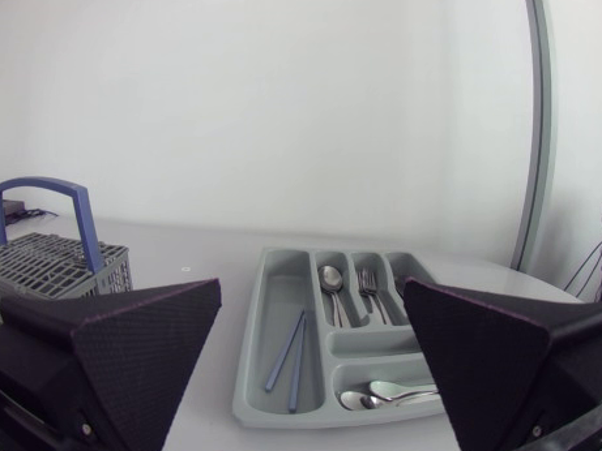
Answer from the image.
Q1. Tell me the distance from the viewpoint to the organizer at (x=252, y=343). (Unit: millimetres)
A1. ~304 mm.

Q2. Seen from the camera, which is farther off, the spot at pixel (x=273, y=283) or the spot at pixel (x=231, y=128)?
A2. The spot at pixel (x=231, y=128).

Q3. If I'm looking through this camera, how far away is the spot at pixel (x=281, y=213), in millimetres?
A3. ~812 mm.

Q4. How do the spot at pixel (x=274, y=309) and the spot at pixel (x=357, y=194) compare, which is closer to the camera?
A4. The spot at pixel (x=274, y=309).

